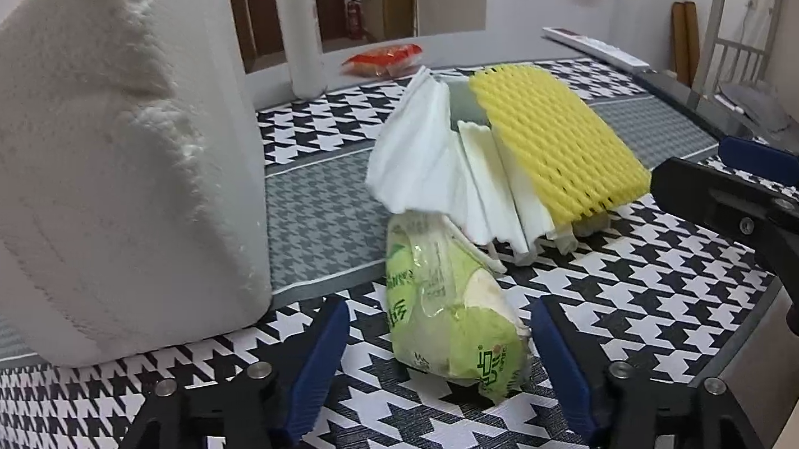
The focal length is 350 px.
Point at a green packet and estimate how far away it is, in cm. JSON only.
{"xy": [454, 314], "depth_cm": 10.6}
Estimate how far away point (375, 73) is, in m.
0.35
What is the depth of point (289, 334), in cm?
13.6
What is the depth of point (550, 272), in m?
0.16
